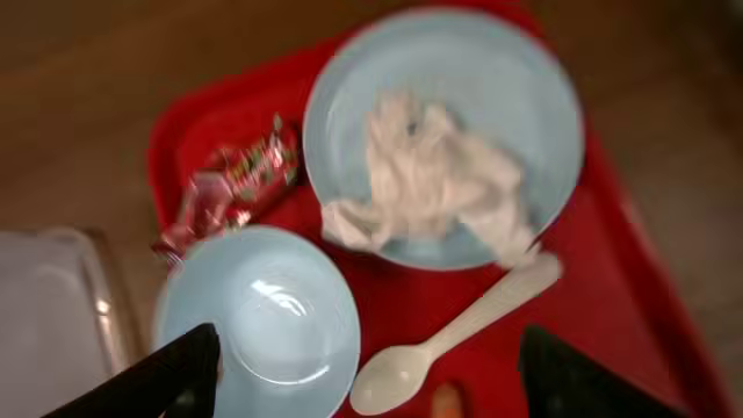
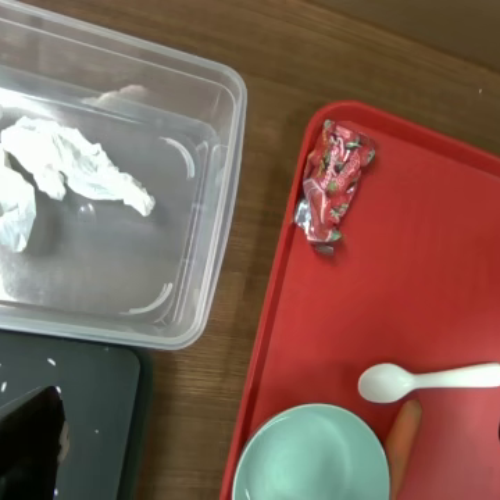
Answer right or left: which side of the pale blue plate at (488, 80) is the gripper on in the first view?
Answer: left
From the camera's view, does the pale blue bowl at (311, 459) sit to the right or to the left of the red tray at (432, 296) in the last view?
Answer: left
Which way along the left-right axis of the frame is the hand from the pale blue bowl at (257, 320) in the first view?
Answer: right
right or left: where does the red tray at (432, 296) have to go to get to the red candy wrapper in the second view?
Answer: left
